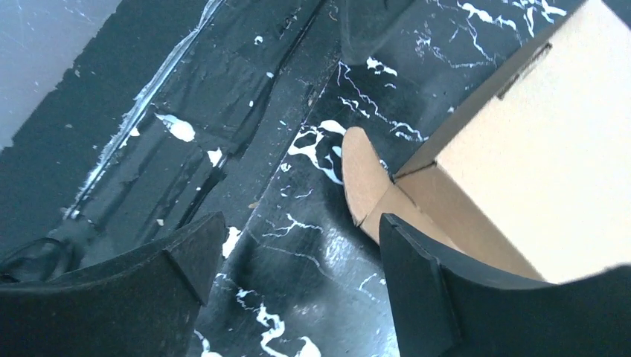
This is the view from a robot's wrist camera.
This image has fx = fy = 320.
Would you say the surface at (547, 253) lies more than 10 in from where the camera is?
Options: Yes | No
No
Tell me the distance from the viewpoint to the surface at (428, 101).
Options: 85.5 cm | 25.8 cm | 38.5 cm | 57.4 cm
25.8 cm
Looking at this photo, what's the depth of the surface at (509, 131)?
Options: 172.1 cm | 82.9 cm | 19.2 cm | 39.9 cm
19.2 cm
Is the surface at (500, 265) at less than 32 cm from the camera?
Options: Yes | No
Yes
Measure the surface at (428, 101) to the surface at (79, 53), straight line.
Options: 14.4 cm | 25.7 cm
25.7 cm
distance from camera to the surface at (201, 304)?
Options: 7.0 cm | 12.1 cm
12.1 cm
